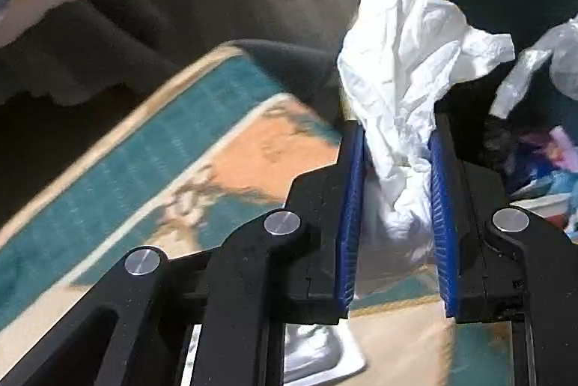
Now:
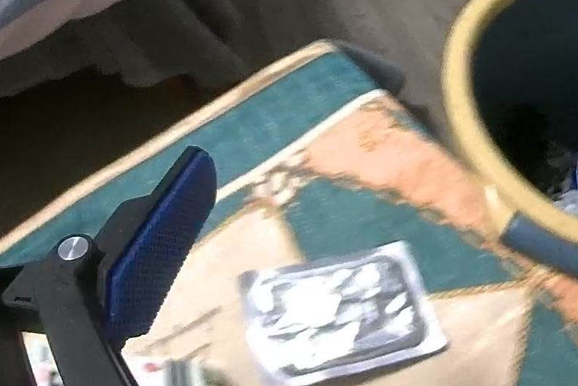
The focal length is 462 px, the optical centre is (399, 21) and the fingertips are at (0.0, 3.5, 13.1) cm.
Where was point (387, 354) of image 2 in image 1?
[304, 377]
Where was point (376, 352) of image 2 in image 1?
[293, 375]
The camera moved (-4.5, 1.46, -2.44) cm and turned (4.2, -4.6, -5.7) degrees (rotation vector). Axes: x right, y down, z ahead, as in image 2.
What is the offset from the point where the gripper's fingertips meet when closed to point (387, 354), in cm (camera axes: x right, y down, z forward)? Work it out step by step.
Match in image 1: (304, 377)
Lens distortion: too large to triangulate
Depth ≈ 18.9 cm
Right of the camera ≈ -0.6 cm
Down from the camera ≈ 16.8 cm
From the fingertips = (right, down, depth) − fingertips = (-0.6, 16.8, 18.9) − (0.0, 3.5, 13.1) = (-0.6, 13.3, 5.8) cm
Between the fingers? no
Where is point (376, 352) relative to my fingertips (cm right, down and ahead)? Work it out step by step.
Match in image 1: (293, 375)
Lens distortion: too large to triangulate
Depth ≈ 18.8 cm
Right of the camera ≈ -1.2 cm
Down from the camera ≈ 16.6 cm
From the fingertips = (right, down, depth) − fingertips = (-1.2, 16.6, 18.8) − (0.0, 3.5, 13.1) = (-1.2, 13.1, 5.7) cm
Between the fingers? no
